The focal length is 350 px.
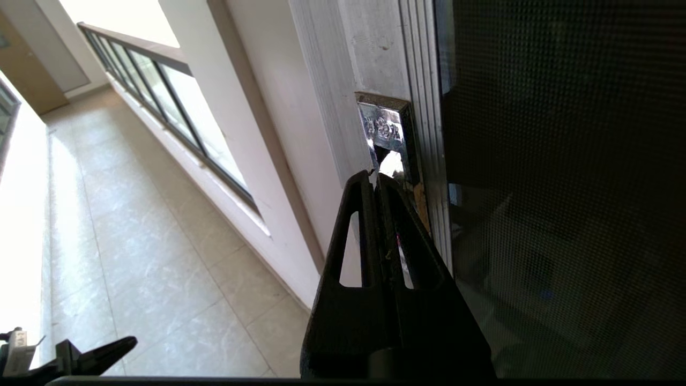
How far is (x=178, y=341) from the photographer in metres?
1.836

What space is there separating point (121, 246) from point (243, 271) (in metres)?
1.191

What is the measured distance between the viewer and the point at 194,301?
201.4 cm

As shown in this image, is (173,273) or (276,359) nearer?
(276,359)

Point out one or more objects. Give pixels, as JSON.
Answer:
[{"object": "small shiny metal latch plate", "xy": [385, 129]}]

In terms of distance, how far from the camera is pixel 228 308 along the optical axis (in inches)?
74.97

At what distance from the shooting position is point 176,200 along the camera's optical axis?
2848mm

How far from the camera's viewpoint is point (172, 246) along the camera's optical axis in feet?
7.991

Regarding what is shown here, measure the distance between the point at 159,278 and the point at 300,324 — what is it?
1132 millimetres

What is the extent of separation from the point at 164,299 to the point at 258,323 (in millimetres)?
722

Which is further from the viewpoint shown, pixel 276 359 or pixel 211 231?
pixel 211 231

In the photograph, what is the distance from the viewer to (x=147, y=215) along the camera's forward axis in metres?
2.804

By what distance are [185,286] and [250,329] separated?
0.628 meters

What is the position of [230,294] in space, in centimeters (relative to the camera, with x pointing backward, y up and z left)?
(-197.2, -56.9, 66.0)

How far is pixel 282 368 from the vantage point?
5.085 feet

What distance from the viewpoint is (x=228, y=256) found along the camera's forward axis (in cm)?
221.2

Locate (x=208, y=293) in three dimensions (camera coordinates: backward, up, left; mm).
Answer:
(-2027, -580, 808)
